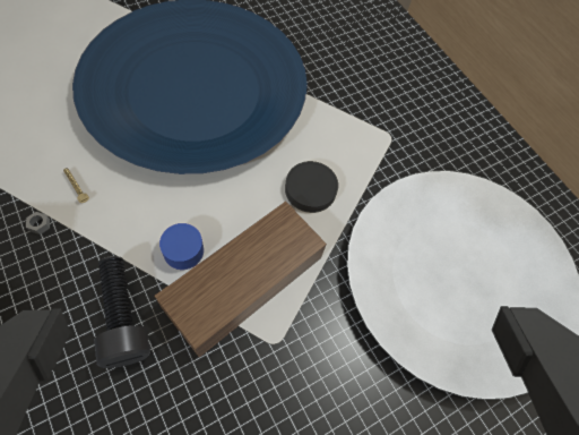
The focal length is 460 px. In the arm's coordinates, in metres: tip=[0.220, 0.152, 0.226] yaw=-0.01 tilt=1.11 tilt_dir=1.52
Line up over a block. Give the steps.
Block: pixel (241, 278)
Where the gripper would land if lowered vertically: (257, 412)
Gap right in the picture ~ -0.015 m
Gap up in the picture ~ 0.095 m
Picture right, in the arm's axes = (cos(yaw), sin(yaw)) = (cos(-0.01), sin(-0.01)) = (1.000, -0.010)
Picture up, in the arm's axes = (-sin(yaw), cos(yaw)) = (0.010, 1.000)
Move = gap right * picture right + gap up * picture up = -0.015 * (1.000, -0.010) + 0.095 * (0.010, 1.000) = (-0.014, 0.095) m
Goal = tip + move = (0.220, 0.152) + (-0.014, 0.095) = (0.206, 0.247) m
Distance to move = sqrt((-0.014)**2 + 0.095**2) = 0.096 m
Lined up to begin with (within 0.02 m)? 0.096 >= 0.02, so no
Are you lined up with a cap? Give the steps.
Cap: pixel (181, 246)
Where the gripper would land if lowered vertically: (257, 412)
Gap right in the picture ~ -0.066 m
Gap up in the picture ~ 0.126 m
Picture right, in the arm's axes = (cos(yaw), sin(yaw)) = (cos(-0.01), sin(-0.01)) = (1.000, -0.010)
Picture up, in the arm's axes = (-sin(yaw), cos(yaw)) = (0.010, 1.000)
Move = gap right * picture right + gap up * picture up = -0.066 * (1.000, -0.010) + 0.126 * (0.010, 1.000) = (-0.065, 0.127) m
Goal = tip + move = (0.220, 0.152) + (-0.065, 0.127) = (0.155, 0.279) m
Distance to move = sqrt((-0.065)**2 + 0.127**2) = 0.143 m
Lined up (within 0.02 m)? 0.143 >= 0.02, so no
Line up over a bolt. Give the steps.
Bolt: pixel (121, 334)
Where the gripper would land if lowered vertically: (257, 412)
Gap right in the picture ~ -0.099 m
Gap up in the picture ~ 0.049 m
Picture right, in the arm's axes = (cos(yaw), sin(yaw)) = (cos(-0.01), sin(-0.01)) = (1.000, -0.010)
Picture up, in the arm's axes = (-sin(yaw), cos(yaw)) = (0.010, 1.000)
Move = gap right * picture right + gap up * picture up = -0.099 * (1.000, -0.010) + 0.049 * (0.010, 1.000) = (-0.099, 0.050) m
Goal = tip + move = (0.220, 0.152) + (-0.099, 0.050) = (0.121, 0.202) m
Distance to move = sqrt((-0.099)**2 + 0.050**2) = 0.111 m
Lined up to begin with (within 0.02 m)? 0.111 >= 0.02, so no
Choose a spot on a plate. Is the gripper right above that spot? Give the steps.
Plate: pixel (456, 276)
Where the gripper would land if lowered vertically: (257, 412)
Gap right in the picture ~ 0.175 m
Gap up in the picture ~ 0.109 m
Picture right, in the arm's axes = (cos(yaw), sin(yaw)) = (cos(-0.01), sin(-0.01)) = (1.000, -0.010)
Picture up, in the arm's axes = (-sin(yaw), cos(yaw)) = (0.010, 1.000)
Move = gap right * picture right + gap up * picture up = 0.175 * (1.000, -0.010) + 0.109 * (0.010, 1.000) = (0.176, 0.107) m
Goal = tip + move = (0.220, 0.152) + (0.176, 0.107) = (0.396, 0.259) m
Distance to move = sqrt(0.176**2 + 0.107**2) = 0.206 m
Lined up (within 0.02 m)? 0.206 >= 0.02, so no
